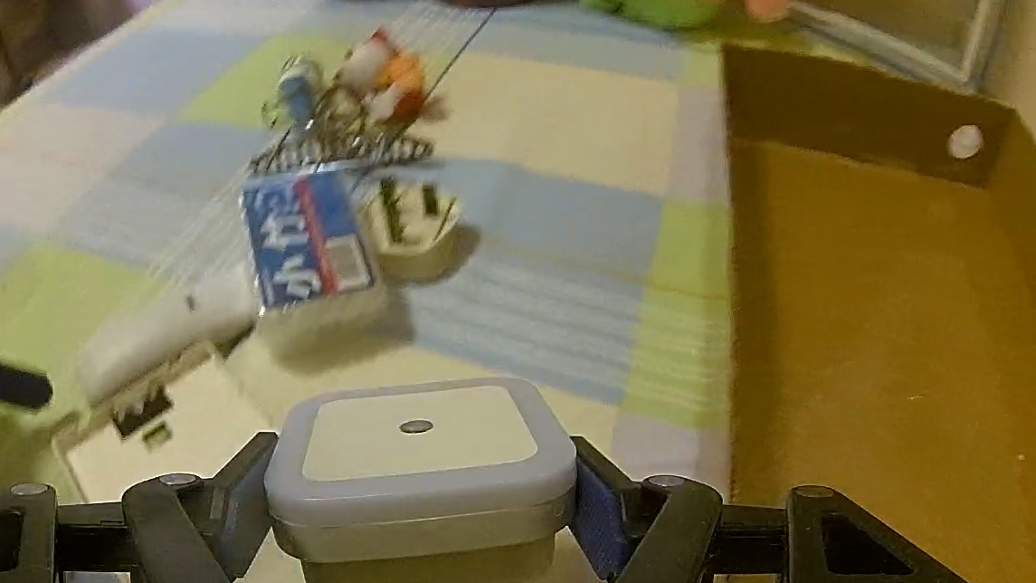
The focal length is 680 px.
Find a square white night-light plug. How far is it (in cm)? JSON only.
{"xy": [420, 461], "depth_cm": 11.4}
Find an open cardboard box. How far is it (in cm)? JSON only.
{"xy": [919, 348], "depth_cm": 25.4}
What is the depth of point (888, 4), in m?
0.43
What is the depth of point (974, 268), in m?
0.28
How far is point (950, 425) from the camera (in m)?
0.22
